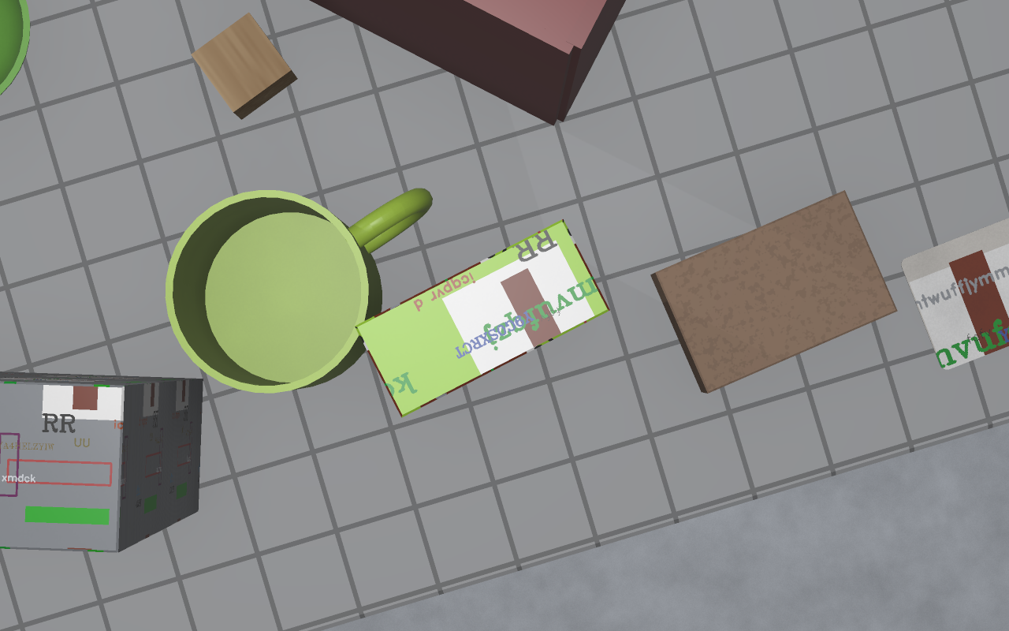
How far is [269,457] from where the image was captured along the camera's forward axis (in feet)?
3.307

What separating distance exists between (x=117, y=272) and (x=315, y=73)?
0.418 ft

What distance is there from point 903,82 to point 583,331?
184 millimetres

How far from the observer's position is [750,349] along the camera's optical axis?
0.975 m

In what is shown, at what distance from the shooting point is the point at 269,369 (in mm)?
1005

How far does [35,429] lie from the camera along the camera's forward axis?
79.8 cm

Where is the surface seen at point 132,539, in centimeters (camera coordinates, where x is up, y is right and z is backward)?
(-8.3, -13.8, -82.7)

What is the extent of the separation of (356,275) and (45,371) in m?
0.148

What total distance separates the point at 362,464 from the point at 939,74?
315 millimetres

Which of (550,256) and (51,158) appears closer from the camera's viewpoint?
(550,256)

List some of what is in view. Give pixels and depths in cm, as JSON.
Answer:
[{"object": "block", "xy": [244, 66], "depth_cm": 97.9}]

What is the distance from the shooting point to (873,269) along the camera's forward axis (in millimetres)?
975

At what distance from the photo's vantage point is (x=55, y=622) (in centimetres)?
100.7

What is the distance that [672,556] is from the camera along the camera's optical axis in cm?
189.0

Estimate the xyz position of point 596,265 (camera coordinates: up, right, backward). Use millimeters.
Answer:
(23, 42, -1009)

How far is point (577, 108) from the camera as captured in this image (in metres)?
1.011

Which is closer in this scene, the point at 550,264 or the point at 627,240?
the point at 550,264

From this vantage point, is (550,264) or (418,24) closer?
(550,264)
